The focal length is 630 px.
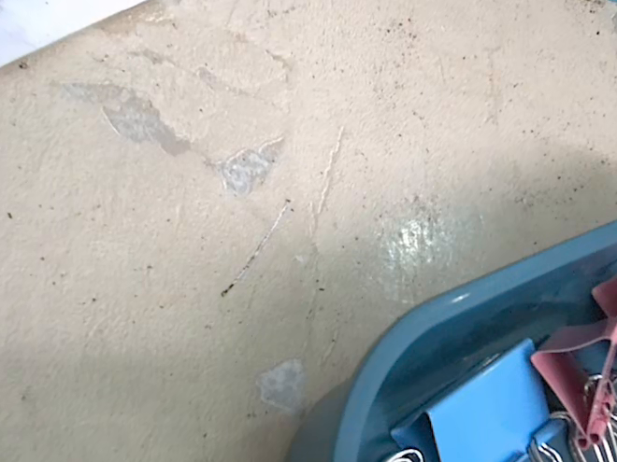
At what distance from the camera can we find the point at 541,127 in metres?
0.268

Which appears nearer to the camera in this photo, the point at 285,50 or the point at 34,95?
the point at 34,95

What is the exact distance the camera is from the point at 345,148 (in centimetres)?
22.3

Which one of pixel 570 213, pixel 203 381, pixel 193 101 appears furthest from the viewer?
pixel 570 213

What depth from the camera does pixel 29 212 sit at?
175 millimetres

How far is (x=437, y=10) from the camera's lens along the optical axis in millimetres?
267

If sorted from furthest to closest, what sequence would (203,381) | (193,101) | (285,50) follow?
(285,50)
(193,101)
(203,381)

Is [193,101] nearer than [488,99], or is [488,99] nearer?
[193,101]

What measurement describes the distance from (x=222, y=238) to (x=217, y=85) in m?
0.050

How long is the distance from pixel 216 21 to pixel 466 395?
0.143 m

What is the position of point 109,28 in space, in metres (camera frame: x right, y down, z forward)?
(-0.060, -0.057, 0.204)

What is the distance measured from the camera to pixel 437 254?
0.223m

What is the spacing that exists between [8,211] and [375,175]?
116 millimetres

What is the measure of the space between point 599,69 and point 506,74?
0.061m

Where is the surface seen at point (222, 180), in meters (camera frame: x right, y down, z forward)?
(-0.026, -0.014, 0.201)

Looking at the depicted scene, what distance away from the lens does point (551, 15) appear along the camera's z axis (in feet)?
0.973

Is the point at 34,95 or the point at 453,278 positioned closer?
the point at 34,95

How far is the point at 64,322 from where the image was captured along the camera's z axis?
0.168 meters

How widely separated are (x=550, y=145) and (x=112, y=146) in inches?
6.98

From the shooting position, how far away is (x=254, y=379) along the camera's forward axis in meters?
0.181

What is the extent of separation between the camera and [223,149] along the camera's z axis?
0.673 ft

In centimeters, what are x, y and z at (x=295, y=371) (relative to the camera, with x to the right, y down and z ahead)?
(-0.4, 4.0, 18.7)

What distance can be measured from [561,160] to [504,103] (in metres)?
0.034
